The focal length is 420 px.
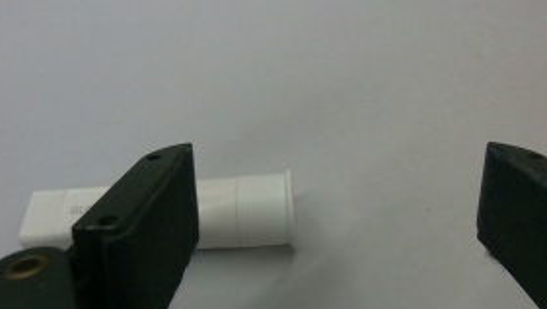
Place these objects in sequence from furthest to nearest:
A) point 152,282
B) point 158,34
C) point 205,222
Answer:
point 158,34 > point 205,222 > point 152,282

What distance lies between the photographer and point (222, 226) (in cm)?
14.0

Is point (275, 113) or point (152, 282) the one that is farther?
point (275, 113)

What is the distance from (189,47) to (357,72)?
0.086m

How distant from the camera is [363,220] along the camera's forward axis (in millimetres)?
160

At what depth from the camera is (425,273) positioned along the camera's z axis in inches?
5.78

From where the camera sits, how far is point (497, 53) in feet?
0.675

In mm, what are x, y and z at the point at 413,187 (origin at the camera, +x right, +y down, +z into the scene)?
(56, 13, 166)

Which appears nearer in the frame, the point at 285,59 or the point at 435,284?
the point at 435,284

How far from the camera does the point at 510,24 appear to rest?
0.218 m

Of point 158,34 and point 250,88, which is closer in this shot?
point 250,88

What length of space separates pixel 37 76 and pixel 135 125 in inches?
2.40

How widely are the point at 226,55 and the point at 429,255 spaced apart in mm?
134

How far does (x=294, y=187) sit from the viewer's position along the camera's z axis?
17.0 cm

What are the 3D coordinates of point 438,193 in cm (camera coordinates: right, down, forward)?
(6.6, 1.6, 16.4)

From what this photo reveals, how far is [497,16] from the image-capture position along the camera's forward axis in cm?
22.2

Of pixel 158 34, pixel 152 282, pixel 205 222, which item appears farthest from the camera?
pixel 158 34

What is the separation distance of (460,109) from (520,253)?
118 millimetres

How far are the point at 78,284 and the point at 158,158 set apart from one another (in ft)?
0.105

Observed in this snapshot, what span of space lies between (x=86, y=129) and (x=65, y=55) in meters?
0.052

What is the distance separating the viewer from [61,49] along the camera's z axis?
0.724ft

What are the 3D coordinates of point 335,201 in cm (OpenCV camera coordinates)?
(2.5, 1.8, 16.5)

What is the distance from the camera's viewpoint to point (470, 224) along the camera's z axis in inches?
6.14
